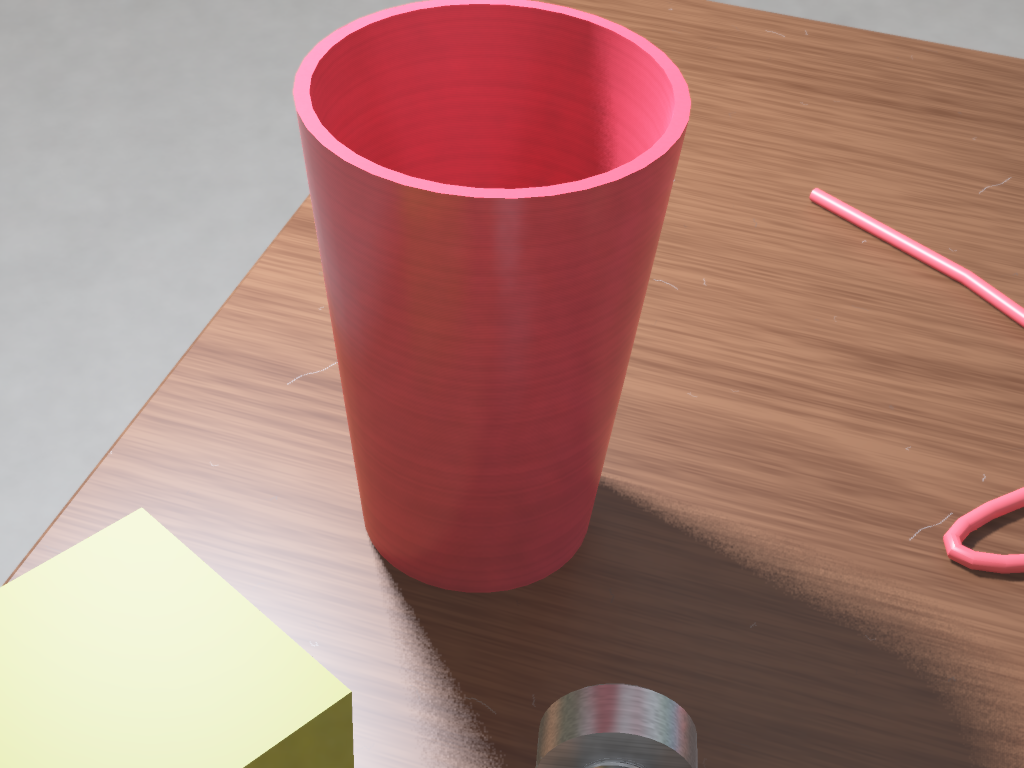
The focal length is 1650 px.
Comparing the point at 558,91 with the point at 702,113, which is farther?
the point at 702,113

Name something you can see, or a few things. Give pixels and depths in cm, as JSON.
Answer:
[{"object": "cup", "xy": [485, 278], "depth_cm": 29.8}]

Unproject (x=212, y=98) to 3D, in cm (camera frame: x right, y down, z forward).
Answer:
(-34.3, -32.7, 188.9)

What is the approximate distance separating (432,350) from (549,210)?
0.134ft

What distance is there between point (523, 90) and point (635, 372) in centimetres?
10.1

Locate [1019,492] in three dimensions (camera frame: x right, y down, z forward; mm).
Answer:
(120, 26, 391)

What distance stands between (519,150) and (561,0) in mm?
243

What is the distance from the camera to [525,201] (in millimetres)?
286

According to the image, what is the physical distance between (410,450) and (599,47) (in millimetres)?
91

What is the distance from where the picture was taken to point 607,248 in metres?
0.302

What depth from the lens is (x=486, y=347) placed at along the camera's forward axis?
311 millimetres

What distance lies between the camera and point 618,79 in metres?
0.337

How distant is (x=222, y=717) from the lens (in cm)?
26.3

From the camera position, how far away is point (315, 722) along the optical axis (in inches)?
10.42

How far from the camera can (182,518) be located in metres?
0.379

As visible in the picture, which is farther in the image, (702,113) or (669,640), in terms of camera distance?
(702,113)

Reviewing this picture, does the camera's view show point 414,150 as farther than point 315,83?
Yes

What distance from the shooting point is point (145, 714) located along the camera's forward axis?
0.263 metres
